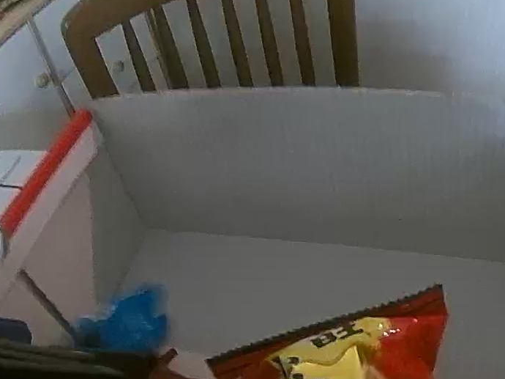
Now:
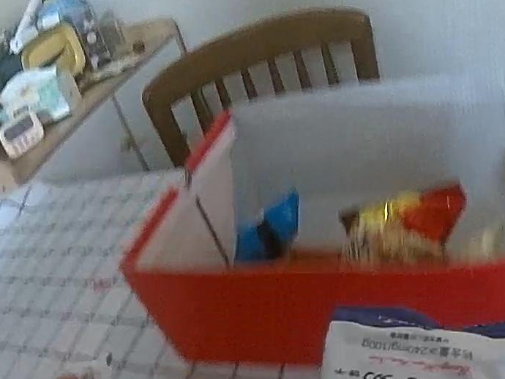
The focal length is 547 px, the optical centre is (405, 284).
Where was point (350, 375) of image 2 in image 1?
moved
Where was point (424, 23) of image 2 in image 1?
out of view
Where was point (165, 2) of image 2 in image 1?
out of view
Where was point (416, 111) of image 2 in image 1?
[381, 142]
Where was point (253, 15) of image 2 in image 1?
out of view
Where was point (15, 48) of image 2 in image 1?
out of view
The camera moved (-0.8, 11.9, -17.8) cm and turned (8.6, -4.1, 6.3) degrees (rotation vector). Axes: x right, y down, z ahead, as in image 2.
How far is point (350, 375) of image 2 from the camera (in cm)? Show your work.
Match in image 1: it moved, so can't triangulate
Depth by eye: about 14.4 cm
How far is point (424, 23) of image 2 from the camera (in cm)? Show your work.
Match in image 1: out of view, so can't triangulate
Depth by eye: about 107.4 cm
